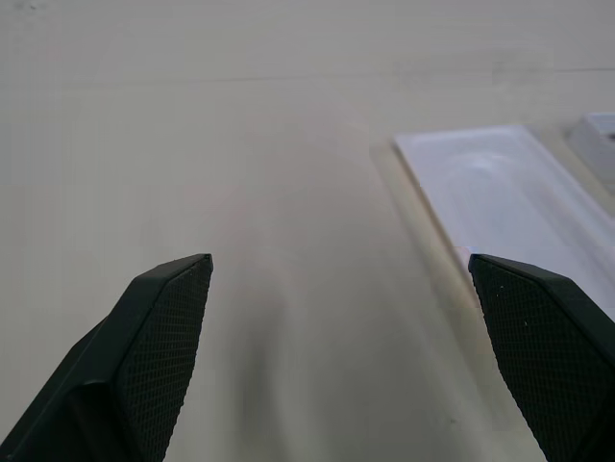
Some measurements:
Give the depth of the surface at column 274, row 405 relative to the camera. 0.132 m
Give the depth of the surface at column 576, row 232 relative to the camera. 0.190 m
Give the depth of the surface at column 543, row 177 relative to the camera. 0.215 m
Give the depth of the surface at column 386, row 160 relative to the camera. 0.223 m
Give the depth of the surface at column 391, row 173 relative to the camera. 0.215 m
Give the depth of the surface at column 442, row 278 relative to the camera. 0.172 m
